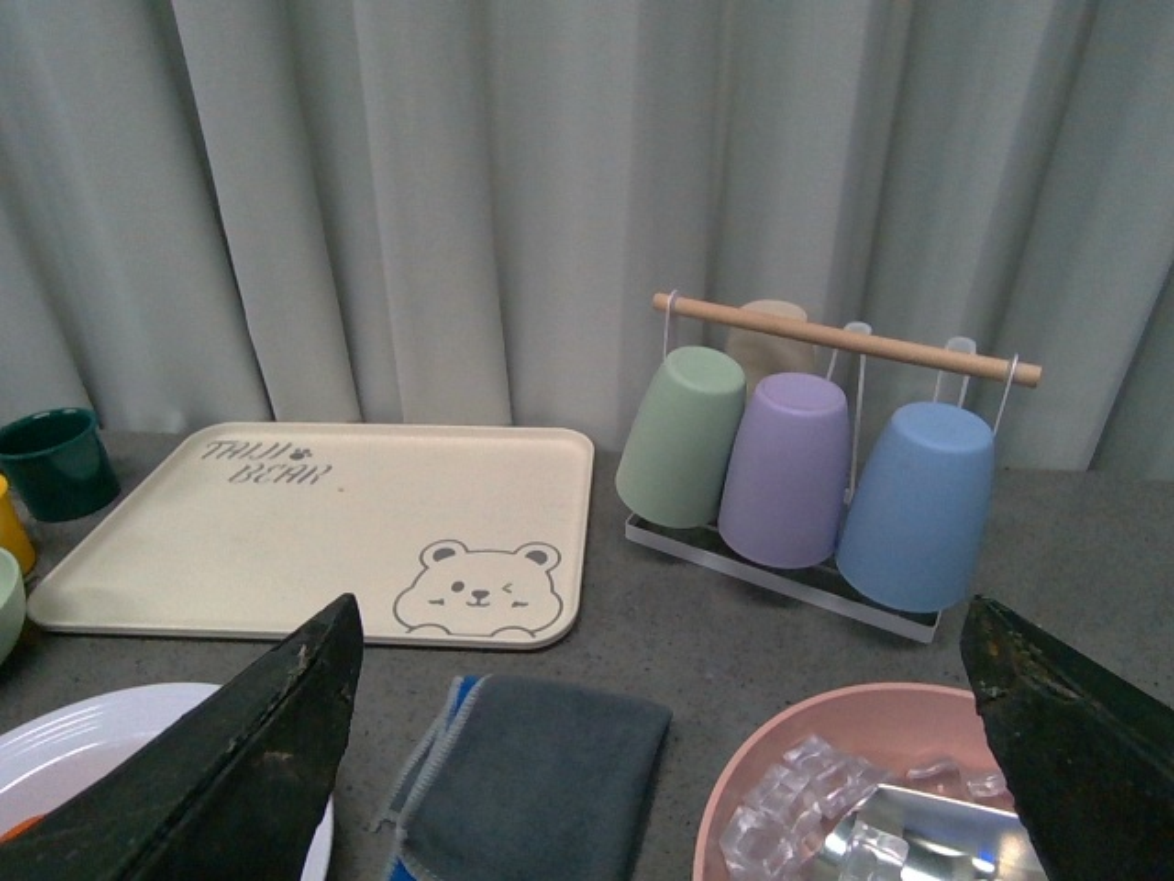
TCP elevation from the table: 11.2 in.
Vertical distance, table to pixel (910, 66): 12.8 in.
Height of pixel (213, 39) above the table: 13.7 in.
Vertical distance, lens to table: 13.9 in.
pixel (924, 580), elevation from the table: 3.0 in.
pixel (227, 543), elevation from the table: 0.0 in.
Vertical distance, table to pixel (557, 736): 0.8 in.
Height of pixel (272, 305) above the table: 5.9 in.
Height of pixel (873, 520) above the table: 4.0 in.
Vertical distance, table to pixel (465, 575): 0.0 in.
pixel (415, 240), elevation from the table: 8.0 in.
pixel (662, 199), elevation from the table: 9.2 in.
